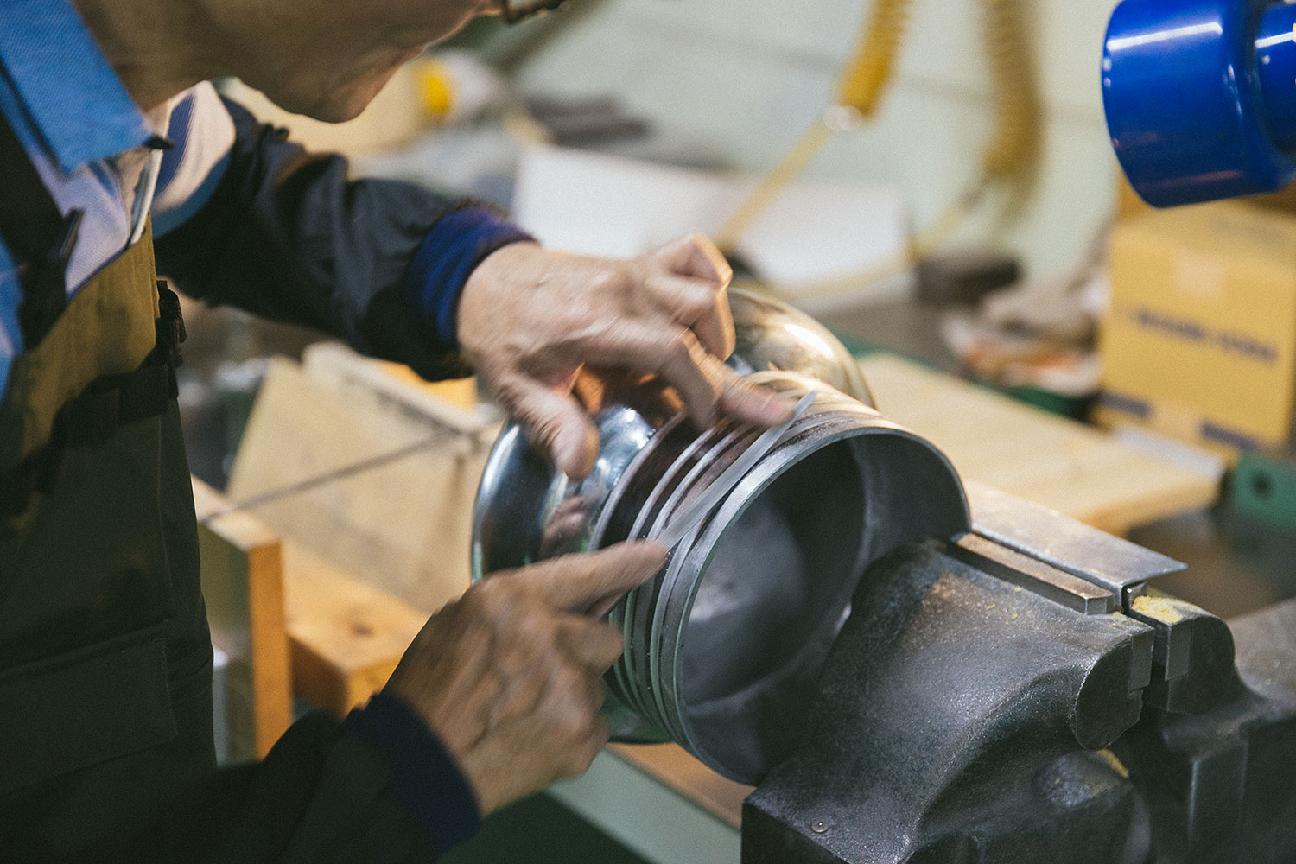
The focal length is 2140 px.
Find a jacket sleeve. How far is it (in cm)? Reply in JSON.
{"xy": [332, 250], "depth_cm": 111.8}
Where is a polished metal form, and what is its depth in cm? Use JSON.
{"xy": [744, 547], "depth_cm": 105.2}
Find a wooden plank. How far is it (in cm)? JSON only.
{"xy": [1037, 449], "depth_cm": 157.3}
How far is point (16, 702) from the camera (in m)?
0.891
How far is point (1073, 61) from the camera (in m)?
1.995
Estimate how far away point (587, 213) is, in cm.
229.7
